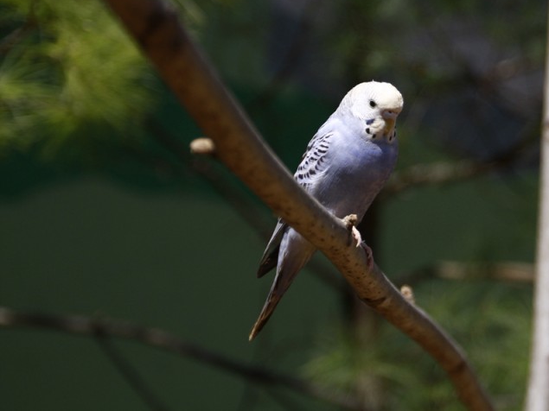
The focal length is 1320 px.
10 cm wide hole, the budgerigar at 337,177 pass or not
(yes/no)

yes

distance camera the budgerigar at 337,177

78.0 cm

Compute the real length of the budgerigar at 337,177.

17.0 cm

